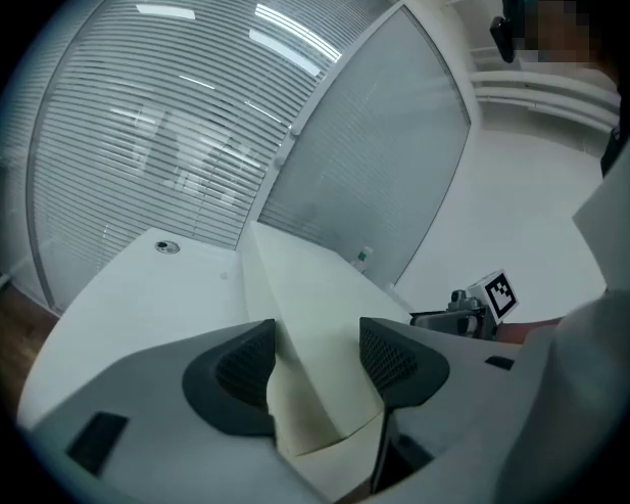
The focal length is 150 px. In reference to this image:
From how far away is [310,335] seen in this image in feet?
0.305

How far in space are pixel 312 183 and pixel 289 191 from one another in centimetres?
9.4

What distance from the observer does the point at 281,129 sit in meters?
0.405

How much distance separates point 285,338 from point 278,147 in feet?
1.720

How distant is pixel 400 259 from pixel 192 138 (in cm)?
126.8

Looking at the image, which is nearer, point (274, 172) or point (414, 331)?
point (414, 331)

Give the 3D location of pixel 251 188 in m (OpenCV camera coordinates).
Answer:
(-0.207, -0.205, 0.460)

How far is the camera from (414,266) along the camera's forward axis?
3.534 feet

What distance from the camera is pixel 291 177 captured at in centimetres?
49.6

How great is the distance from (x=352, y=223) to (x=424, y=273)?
2.555 feet

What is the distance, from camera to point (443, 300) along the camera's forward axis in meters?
0.863

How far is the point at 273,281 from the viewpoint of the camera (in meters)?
0.121

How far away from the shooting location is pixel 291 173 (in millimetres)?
489

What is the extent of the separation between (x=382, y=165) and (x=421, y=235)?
0.701 m

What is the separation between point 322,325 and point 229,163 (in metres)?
0.512

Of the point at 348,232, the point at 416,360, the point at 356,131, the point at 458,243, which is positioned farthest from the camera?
the point at 458,243

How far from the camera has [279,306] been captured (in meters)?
0.104

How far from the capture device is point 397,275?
1.110 metres

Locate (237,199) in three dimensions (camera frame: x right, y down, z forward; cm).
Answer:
(-25.4, -16.9, 45.9)

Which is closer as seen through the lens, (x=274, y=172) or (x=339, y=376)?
(x=339, y=376)

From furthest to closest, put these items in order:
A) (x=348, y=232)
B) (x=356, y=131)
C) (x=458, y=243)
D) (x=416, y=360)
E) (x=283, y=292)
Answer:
(x=458, y=243), (x=348, y=232), (x=356, y=131), (x=283, y=292), (x=416, y=360)

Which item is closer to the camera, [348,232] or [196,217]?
[196,217]

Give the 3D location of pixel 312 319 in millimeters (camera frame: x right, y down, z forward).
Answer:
(-2, 48, 104)
